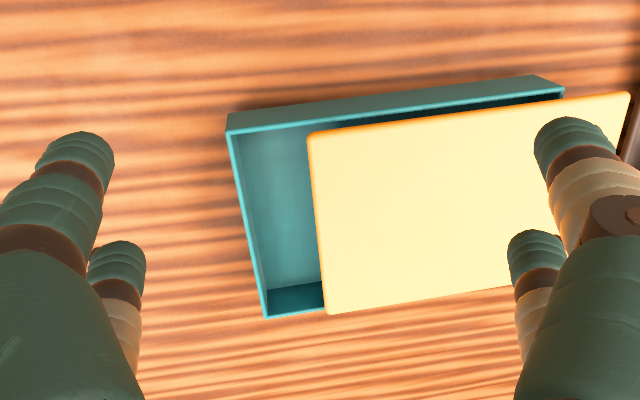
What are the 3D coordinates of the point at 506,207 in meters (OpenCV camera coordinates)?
(0.107, 0.004, 0.244)

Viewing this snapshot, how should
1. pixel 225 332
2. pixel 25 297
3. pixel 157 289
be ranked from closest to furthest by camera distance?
pixel 25 297, pixel 157 289, pixel 225 332

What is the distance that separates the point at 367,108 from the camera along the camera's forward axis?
0.221m

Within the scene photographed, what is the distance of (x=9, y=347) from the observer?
0.050m

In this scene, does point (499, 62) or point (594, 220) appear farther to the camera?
point (499, 62)

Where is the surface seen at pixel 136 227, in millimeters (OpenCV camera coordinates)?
(-117, 18, 272)

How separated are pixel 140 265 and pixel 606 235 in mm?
120

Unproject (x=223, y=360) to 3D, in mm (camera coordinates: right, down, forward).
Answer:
(-77, 128, 341)

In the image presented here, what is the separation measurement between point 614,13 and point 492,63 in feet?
0.245

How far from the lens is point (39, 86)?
0.224 metres

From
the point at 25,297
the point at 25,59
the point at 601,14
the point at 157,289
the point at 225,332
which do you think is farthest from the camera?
the point at 225,332

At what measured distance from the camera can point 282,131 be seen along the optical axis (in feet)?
0.793

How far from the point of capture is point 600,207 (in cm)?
7.3

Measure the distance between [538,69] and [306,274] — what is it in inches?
7.73

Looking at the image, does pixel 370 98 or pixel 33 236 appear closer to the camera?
pixel 33 236

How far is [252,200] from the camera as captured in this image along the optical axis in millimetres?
261

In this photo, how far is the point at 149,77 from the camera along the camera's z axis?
22.9 centimetres

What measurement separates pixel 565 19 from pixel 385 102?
0.394ft

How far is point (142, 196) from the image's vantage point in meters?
0.262

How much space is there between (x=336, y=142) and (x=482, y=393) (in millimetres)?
331

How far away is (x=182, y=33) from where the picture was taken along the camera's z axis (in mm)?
221

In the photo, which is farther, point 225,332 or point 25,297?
point 225,332

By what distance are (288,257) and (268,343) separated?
95 millimetres
